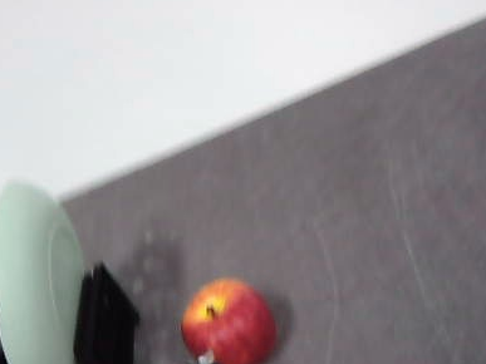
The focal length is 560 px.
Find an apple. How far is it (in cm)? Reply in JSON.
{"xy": [227, 320], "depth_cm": 42.7}
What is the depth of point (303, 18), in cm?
69.7
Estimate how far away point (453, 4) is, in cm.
69.9
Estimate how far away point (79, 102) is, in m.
0.744
